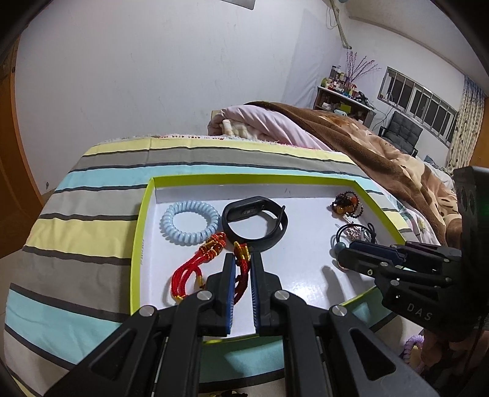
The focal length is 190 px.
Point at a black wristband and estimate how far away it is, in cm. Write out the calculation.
Pixel: (245, 208)
Endpoints: (223, 210), (283, 233)
Apparent size = √((283 − 223)² + (233 − 210)²) = 64 px
Actual size ≈ 6.1 cm
Depth = focal length × actual size ÷ apparent size = 190 × 6.1 ÷ 64 = 18.1 cm
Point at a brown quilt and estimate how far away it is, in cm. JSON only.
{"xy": [401, 174], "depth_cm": 53.7}
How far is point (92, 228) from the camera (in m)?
0.15
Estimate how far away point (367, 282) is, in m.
0.15
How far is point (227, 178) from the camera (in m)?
0.20
